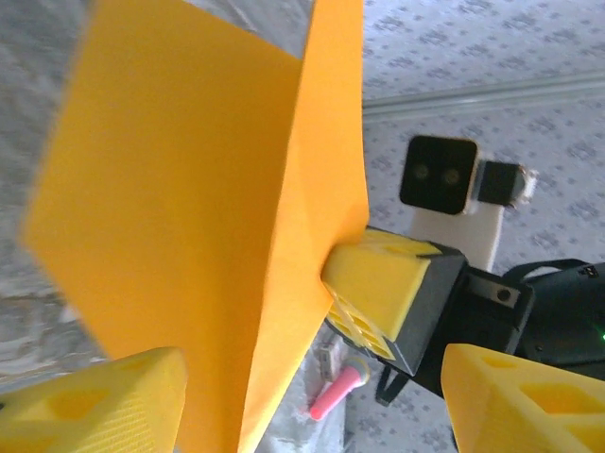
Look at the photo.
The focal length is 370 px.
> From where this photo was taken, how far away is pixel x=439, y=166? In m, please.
Somewhere near 0.205 m.
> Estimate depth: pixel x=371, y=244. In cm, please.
It's 15.2 cm away.
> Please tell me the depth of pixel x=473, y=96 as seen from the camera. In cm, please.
Maybe 77.0 cm.
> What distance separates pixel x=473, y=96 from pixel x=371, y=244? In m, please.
Straight line: 0.750 m.
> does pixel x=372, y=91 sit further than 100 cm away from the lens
no
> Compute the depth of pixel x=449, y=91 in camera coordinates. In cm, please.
78.2 cm or so.
